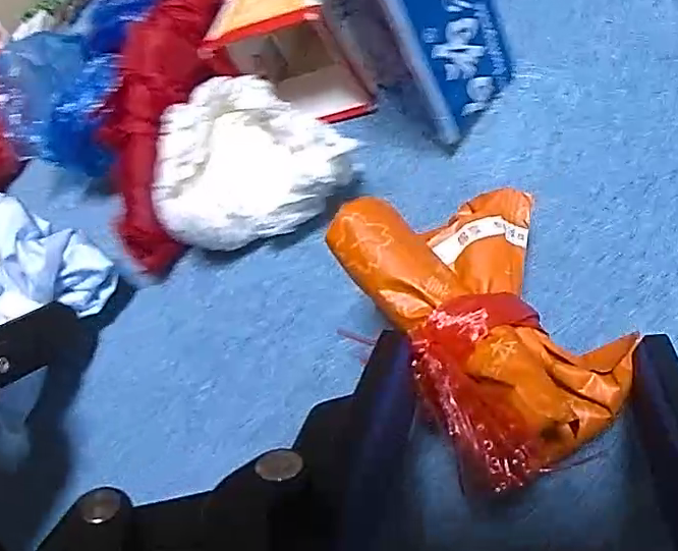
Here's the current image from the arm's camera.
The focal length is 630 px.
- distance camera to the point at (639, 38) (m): 0.178
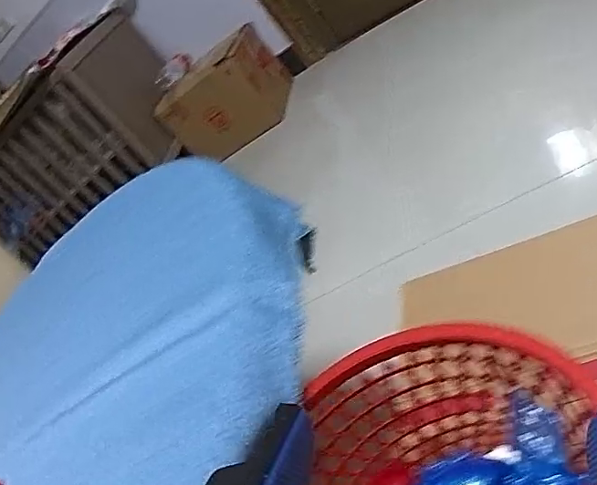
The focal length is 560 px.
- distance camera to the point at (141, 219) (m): 0.651
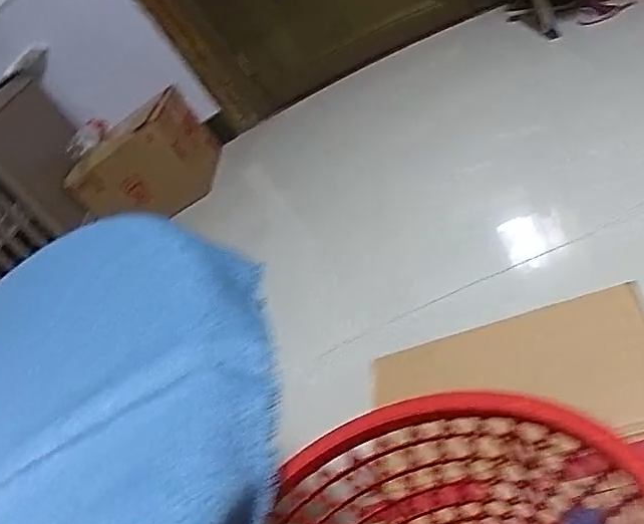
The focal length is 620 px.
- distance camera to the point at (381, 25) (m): 2.486
